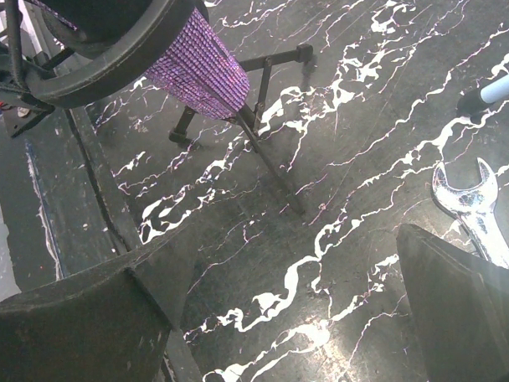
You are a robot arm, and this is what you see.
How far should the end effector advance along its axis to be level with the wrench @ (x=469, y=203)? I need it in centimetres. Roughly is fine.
8 centimetres
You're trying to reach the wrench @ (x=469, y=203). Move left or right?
right
